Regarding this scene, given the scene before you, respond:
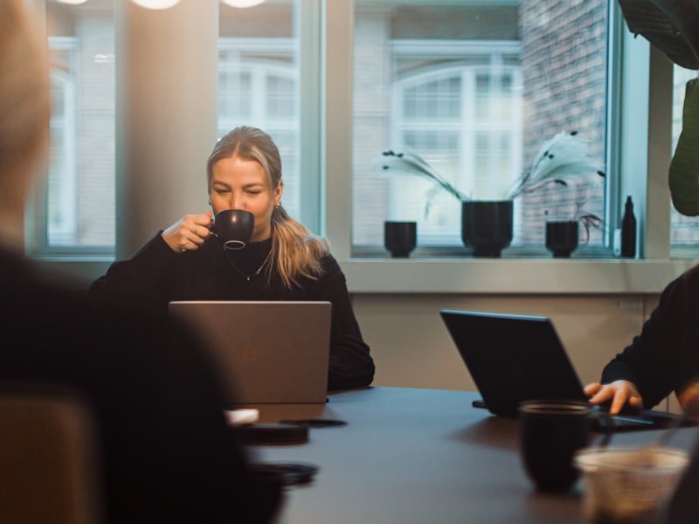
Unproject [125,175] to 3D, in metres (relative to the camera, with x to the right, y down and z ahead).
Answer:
(-0.85, -0.33, 3.57)

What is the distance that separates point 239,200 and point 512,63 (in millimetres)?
1826

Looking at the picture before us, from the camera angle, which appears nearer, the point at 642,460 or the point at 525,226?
the point at 642,460

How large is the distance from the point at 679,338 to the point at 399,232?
1.50 m

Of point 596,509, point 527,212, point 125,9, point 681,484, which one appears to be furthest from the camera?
point 527,212

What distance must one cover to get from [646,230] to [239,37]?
6.18ft

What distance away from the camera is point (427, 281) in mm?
3810

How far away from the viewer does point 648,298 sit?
13.2ft

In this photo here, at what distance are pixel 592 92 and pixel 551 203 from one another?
0.53 metres

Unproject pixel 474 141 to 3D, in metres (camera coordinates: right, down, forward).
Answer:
(0.54, -0.52, 4.16)

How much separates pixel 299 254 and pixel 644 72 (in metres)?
2.01

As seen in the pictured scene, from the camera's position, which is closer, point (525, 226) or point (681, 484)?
point (681, 484)

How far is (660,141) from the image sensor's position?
4.06m

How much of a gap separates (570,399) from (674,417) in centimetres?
32

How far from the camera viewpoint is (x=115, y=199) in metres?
3.72

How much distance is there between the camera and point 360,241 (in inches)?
160

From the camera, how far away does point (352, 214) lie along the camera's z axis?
13.2 feet

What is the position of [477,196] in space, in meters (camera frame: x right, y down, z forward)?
(0.54, -0.28, 4.12)

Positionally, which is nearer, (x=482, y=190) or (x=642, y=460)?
(x=642, y=460)

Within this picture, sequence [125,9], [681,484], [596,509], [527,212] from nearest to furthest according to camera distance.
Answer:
[681,484] < [596,509] < [125,9] < [527,212]

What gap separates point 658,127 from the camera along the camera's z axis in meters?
4.06

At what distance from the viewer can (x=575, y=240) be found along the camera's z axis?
13.2 feet

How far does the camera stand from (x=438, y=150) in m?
4.14
